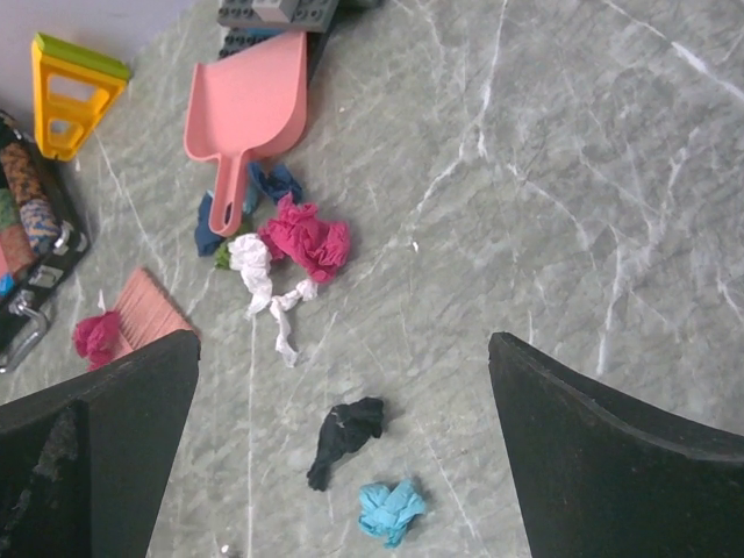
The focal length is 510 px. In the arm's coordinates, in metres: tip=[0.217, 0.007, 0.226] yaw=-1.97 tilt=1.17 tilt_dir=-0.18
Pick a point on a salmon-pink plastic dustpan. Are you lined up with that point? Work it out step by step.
Salmon-pink plastic dustpan: pixel (247, 99)
Where the gripper would land if lowered vertically: (506, 376)
Offset right in the image ≈ -0.229 m
Offset up in the image ≈ 0.273 m
Image right, in the arm's axes = (cos(yaw), sin(yaw)) = (cos(-1.97), sin(-1.97)) = (-0.389, -0.921)
Image up, in the arm's axes = (-sin(yaw), cos(yaw)) = (0.921, -0.389)
Move = offset right × image right + offset up × image up = -0.229 × (-0.389, -0.921) + 0.273 × (0.921, -0.389) = (0.341, 0.105) m
Goal = tip + move = (0.217, 0.007) + (0.341, 0.105) = (0.558, 0.112) m
Length of the move = √(0.341² + 0.105²) = 0.357 m
Lined up (within 0.02 m)? 0.357 ≥ 0.02, so no
